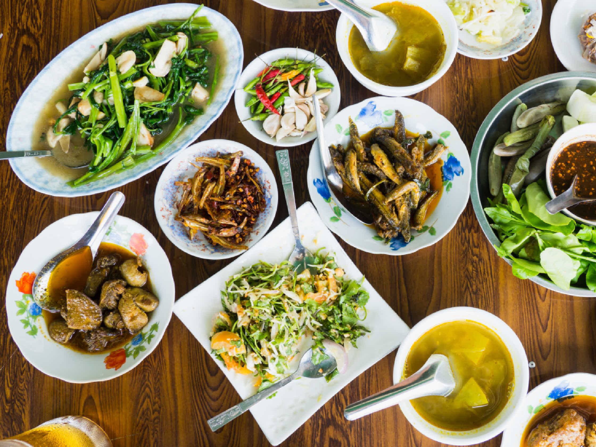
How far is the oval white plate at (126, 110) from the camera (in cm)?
98.9
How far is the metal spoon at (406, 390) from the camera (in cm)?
89.9
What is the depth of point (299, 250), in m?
0.973
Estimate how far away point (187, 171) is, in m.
0.981
